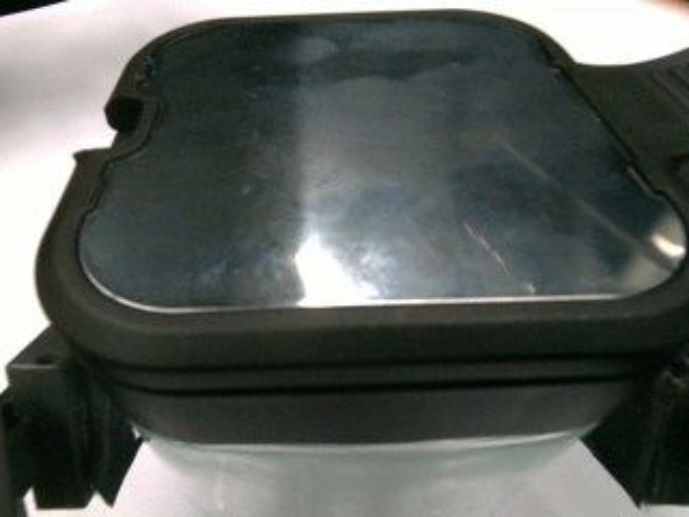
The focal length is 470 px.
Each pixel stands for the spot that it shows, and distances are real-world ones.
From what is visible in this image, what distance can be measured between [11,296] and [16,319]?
0.045 feet

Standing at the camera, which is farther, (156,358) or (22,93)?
(22,93)

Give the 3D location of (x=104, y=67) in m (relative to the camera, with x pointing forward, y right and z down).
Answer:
(0.299, -0.162, -0.129)

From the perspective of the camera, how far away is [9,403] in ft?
0.20

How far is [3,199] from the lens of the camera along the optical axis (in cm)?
22.0

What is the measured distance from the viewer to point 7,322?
176 millimetres

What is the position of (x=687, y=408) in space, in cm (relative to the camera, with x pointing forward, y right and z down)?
(6.9, 4.7, 2.1)

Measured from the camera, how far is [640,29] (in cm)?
33.1

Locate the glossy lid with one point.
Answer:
(382,184)

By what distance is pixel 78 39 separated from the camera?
325mm

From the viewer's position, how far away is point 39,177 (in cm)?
23.1

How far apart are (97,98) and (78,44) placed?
0.08 meters

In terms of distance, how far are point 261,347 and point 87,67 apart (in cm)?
32.8

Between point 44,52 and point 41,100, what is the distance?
0.216 feet

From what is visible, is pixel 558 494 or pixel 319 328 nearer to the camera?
pixel 319 328

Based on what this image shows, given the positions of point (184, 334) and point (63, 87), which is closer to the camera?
point (184, 334)

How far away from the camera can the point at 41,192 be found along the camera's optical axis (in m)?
0.22

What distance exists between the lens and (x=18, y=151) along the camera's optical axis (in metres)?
0.24
